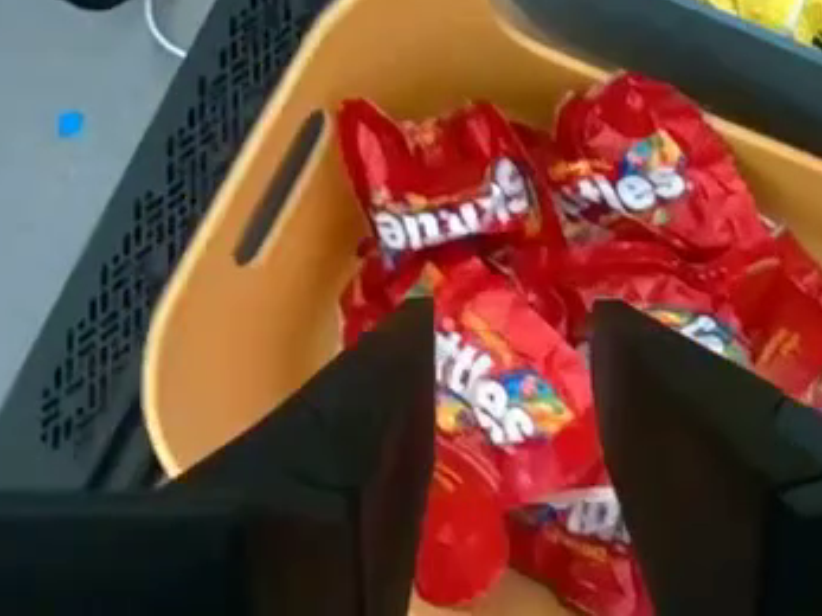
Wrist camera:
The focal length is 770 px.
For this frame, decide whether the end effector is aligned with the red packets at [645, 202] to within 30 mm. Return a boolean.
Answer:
False
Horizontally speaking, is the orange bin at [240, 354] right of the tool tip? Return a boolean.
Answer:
False
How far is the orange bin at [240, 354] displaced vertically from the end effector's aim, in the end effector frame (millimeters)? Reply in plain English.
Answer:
In the wrist camera image, the vertical offset of the orange bin at [240, 354] from the gripper's pointing line is 53 mm down.
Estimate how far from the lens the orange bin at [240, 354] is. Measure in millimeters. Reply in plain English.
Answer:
The orange bin at [240, 354] has a depth from the camera of 204 mm.
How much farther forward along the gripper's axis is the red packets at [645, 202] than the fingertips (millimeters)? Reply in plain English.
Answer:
The red packets at [645, 202] lie ahead of the gripper tips, along the gripper axis, by 102 mm.
